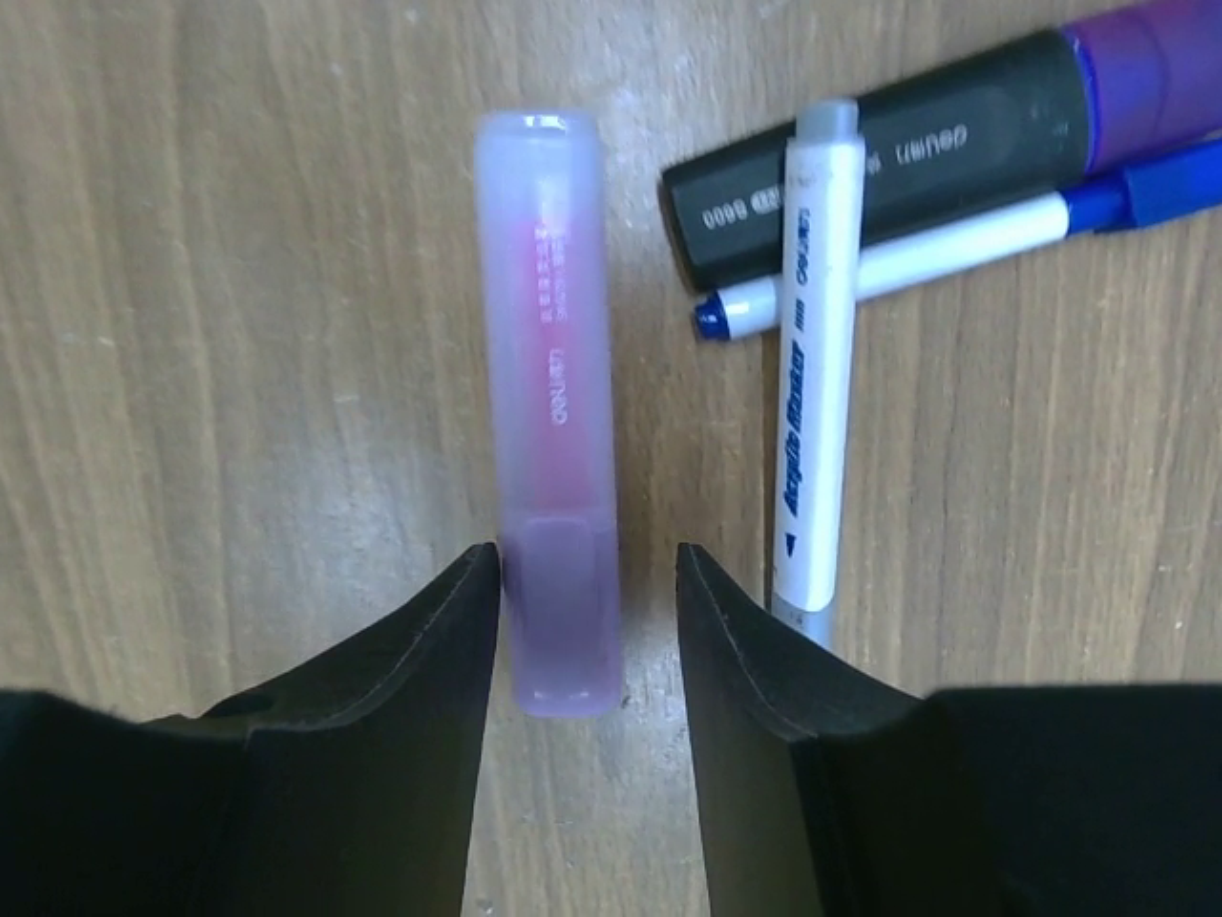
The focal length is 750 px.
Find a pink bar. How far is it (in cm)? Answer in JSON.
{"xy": [537, 157], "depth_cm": 12.8}
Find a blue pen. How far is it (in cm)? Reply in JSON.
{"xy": [1173, 186], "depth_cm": 13.6}
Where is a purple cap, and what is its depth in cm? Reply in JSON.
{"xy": [1152, 56], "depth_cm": 12.9}
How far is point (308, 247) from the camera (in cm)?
14.7
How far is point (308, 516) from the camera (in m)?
0.159
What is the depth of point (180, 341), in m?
0.151
